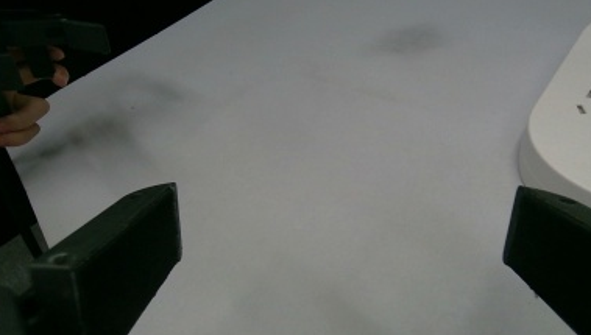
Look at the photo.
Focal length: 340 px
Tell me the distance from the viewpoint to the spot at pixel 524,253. approx. 8.1 centimeters
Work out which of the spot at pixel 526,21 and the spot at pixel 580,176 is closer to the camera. the spot at pixel 580,176
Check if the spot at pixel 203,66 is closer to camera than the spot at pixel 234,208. no
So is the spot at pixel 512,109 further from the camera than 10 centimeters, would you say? yes
